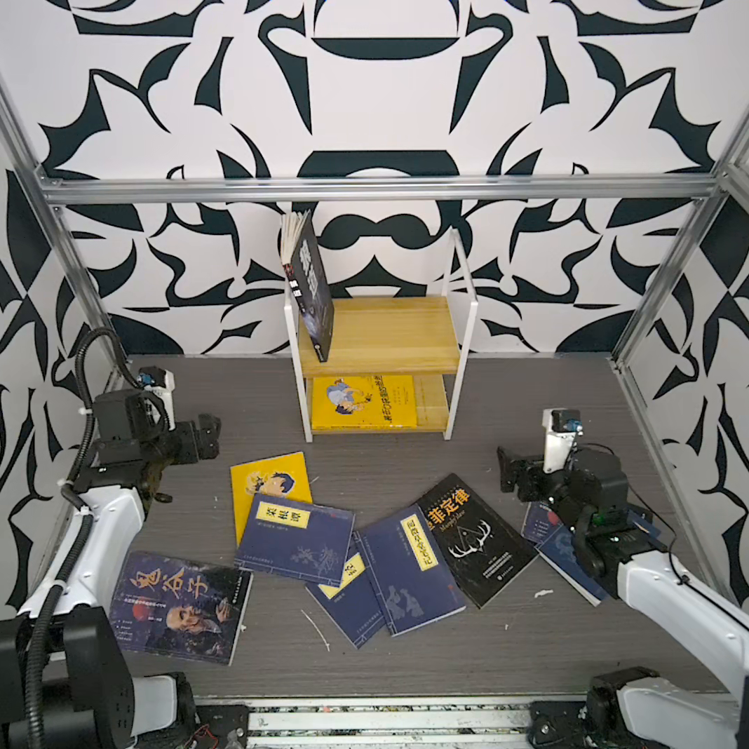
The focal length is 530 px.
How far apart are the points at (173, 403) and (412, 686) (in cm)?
55.1
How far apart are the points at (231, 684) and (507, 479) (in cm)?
52.1
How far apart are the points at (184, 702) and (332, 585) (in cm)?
28.9
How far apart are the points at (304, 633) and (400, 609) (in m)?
0.161
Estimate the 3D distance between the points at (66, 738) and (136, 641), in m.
0.432
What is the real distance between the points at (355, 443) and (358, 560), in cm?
25.3
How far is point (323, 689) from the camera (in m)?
0.797
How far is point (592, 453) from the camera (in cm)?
67.6
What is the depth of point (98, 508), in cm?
55.7
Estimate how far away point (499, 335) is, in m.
1.246
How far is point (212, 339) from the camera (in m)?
1.251
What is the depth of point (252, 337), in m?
1.247
